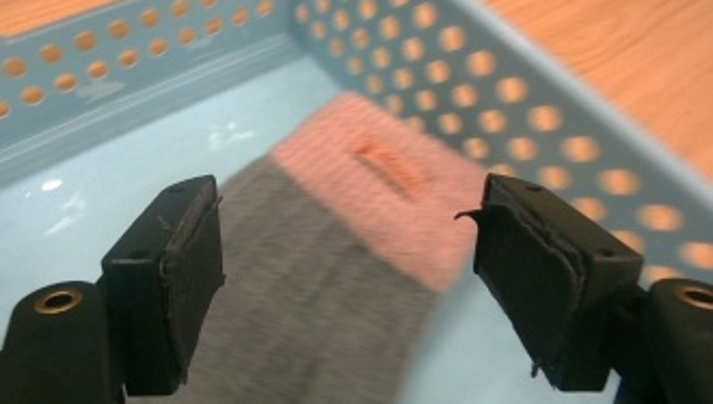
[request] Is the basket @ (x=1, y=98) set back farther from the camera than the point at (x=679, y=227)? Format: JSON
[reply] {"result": true}
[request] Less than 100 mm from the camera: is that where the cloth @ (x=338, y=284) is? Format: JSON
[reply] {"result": false}
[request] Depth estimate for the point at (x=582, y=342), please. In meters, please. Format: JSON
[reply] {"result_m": 0.080}
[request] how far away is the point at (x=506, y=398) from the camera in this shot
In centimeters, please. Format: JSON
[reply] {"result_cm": 17.6}
